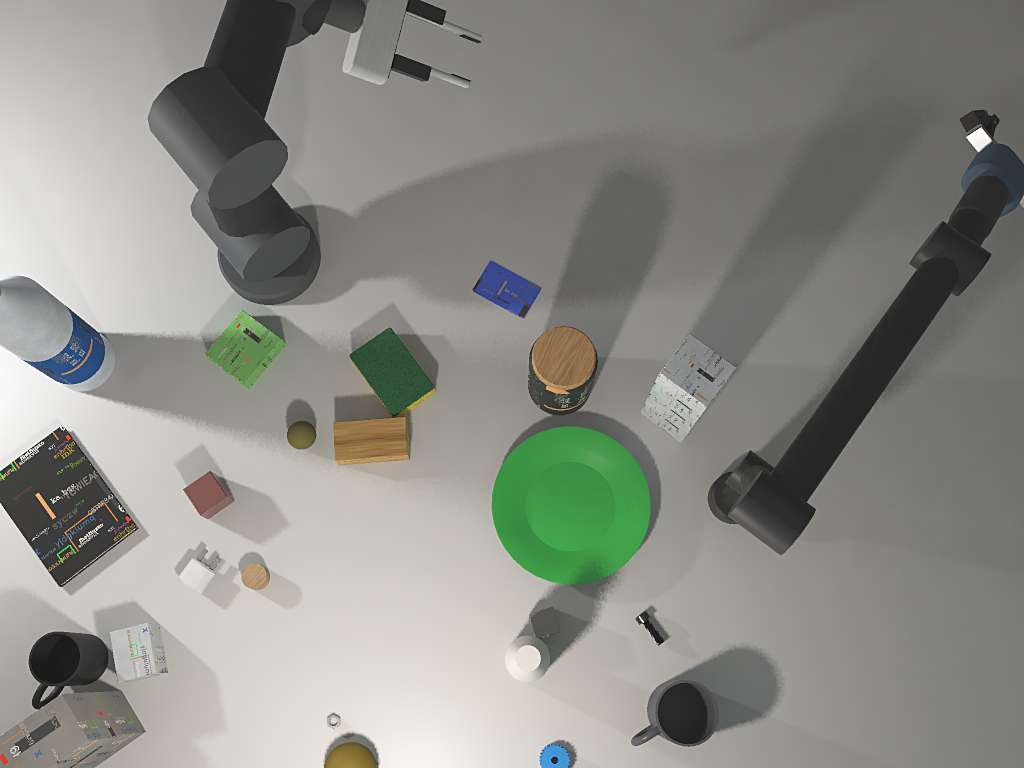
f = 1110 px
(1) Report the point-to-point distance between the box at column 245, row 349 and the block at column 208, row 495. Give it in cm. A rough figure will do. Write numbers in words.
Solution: twenty-one centimetres
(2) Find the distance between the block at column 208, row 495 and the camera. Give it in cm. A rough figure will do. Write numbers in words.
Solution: one hundred forty-eight centimetres
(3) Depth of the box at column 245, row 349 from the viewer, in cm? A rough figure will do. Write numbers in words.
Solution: one hundred fifty-five centimetres
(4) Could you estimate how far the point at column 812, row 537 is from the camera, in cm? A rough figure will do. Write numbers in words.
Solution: one hundred fifty-one centimetres
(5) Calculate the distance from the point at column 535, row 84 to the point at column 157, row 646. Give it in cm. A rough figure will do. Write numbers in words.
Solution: ninety-seven centimetres
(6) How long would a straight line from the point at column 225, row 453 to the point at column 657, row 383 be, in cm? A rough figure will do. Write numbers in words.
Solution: sixty-one centimetres
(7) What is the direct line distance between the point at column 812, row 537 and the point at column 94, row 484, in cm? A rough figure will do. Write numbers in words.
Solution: ninety-eight centimetres
